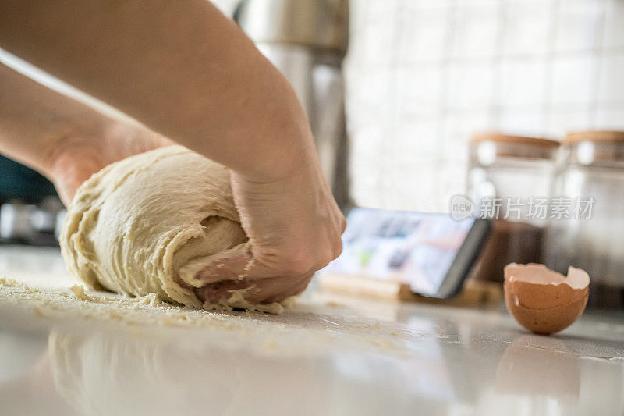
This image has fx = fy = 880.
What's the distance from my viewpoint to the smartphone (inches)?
31
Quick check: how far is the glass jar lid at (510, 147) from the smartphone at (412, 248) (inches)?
6
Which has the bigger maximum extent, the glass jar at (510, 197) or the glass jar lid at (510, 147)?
glass jar
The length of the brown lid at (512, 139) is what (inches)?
3
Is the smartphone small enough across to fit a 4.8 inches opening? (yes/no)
yes
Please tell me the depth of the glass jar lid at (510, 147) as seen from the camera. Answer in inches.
34
